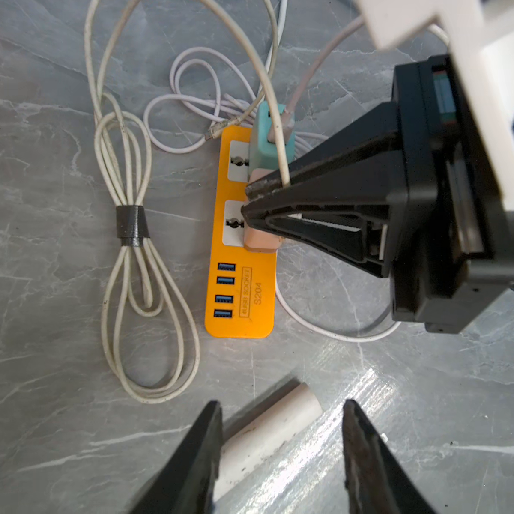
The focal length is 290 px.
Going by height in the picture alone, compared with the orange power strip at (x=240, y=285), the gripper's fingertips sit lower.
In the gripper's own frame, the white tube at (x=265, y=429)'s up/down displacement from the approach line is 10.6 cm down.
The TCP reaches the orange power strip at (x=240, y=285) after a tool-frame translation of 3.1 cm to the left, 2.6 cm down and 11.3 cm forward.
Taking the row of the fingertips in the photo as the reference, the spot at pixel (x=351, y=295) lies above it.
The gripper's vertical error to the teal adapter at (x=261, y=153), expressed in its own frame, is 5.7 cm up.
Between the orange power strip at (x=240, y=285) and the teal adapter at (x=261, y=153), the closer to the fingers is the orange power strip.
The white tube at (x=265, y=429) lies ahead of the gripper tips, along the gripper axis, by 6.4 cm.
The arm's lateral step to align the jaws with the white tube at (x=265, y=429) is 1.2 cm to the left.
